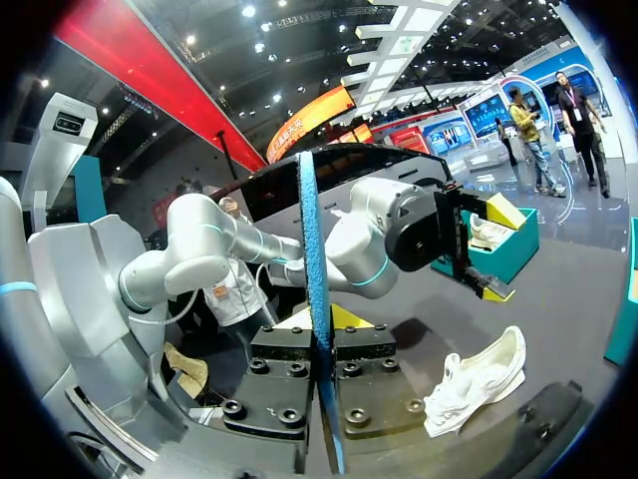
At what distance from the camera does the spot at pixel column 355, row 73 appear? That's 521.1 centimetres.
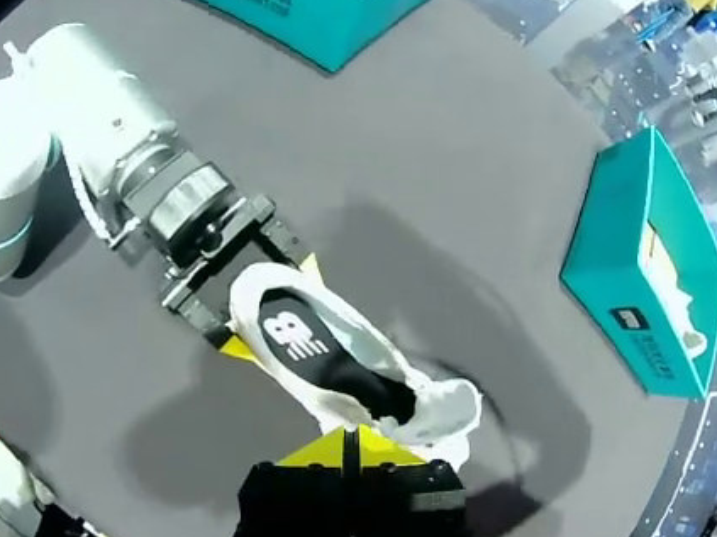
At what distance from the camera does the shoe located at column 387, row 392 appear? That's 34.4 centimetres.
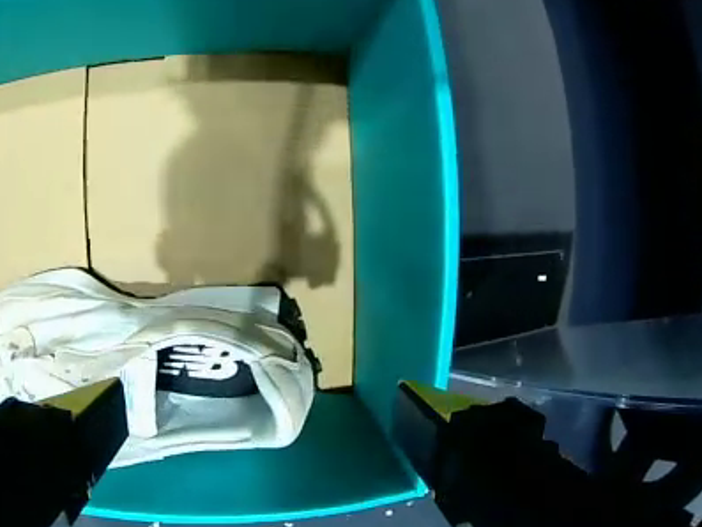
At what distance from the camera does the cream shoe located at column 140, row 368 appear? That's 16.9 centimetres.
